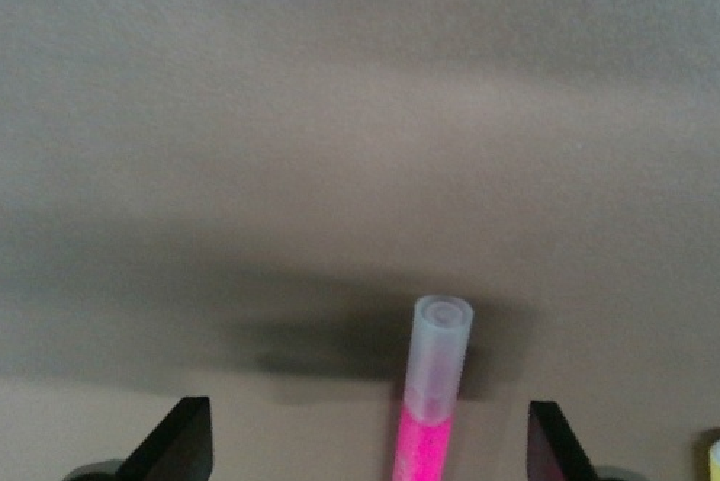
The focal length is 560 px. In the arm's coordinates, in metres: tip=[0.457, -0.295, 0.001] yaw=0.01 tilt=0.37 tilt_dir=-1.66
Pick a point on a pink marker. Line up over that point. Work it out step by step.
Pink marker: at (423, 459)
Spot straight below the gripper: (371, 413)
Error right in the picture ≈ 0.016 m
Error up in the picture ≈ -0.010 m
Picture right, in the arm's axes = (cos(yaw), sin(yaw)) = (cos(0.01), sin(0.01)) = (1.000, 0.010)
Picture up, in the arm's axes = (-sin(yaw), cos(yaw)) = (-0.010, 1.000)
Move = error right · picture right + error up · picture up = 0.016 · (1.000, 0.010) + (-0.010) · (-0.010, 1.000) = (0.016, -0.010) m
Target = tip + move = (0.457, -0.295) + (0.016, -0.010) = (0.473, -0.305) m
Distance to move = √(0.016² + (-0.010)²) = 0.019 m
Lined up before moving (within 0.02 m)? 0.019 < 0.02, so yes
